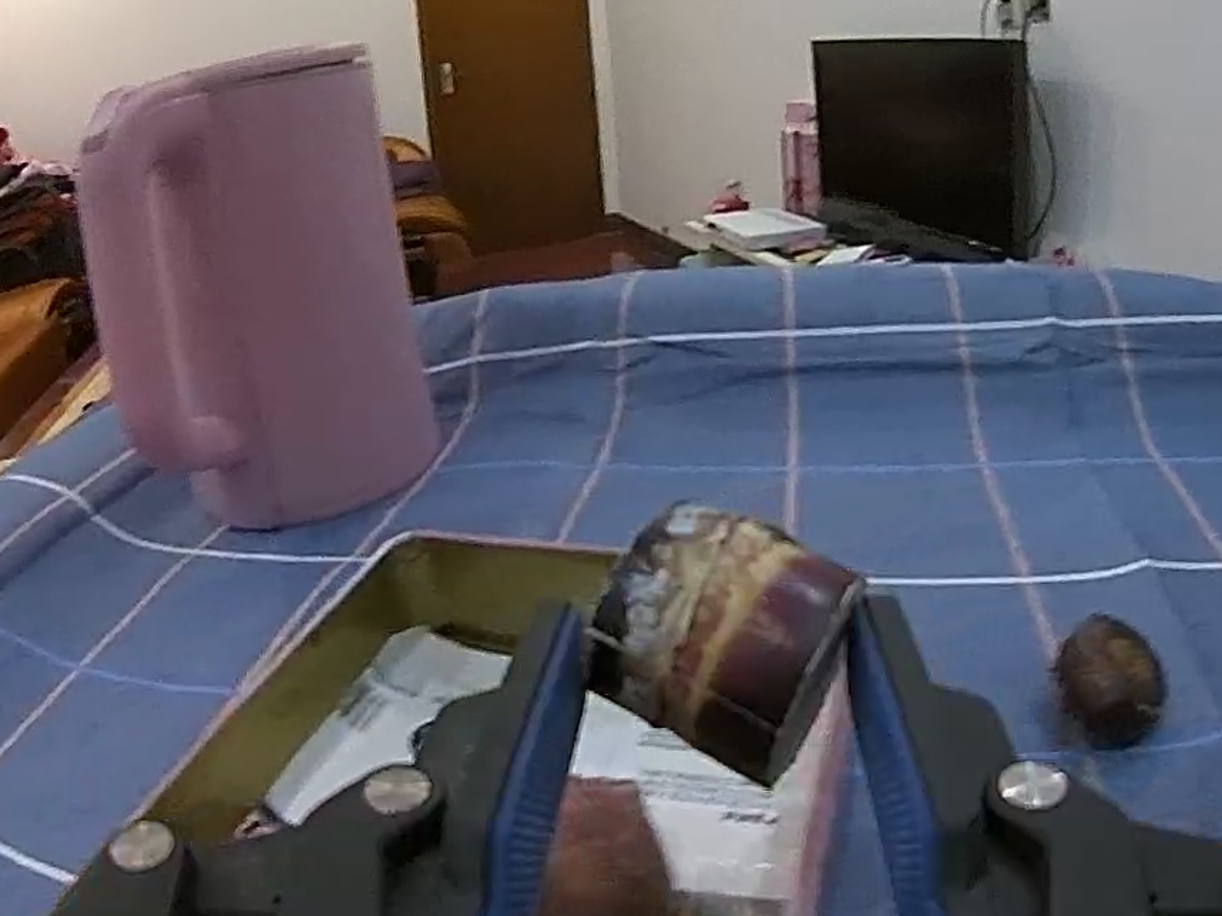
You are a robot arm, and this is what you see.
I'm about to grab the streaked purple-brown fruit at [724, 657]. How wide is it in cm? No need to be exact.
3

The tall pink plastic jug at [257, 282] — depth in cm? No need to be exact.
34

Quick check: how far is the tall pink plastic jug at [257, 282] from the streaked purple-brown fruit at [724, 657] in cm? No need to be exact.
31

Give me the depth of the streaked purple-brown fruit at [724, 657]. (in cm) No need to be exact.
11

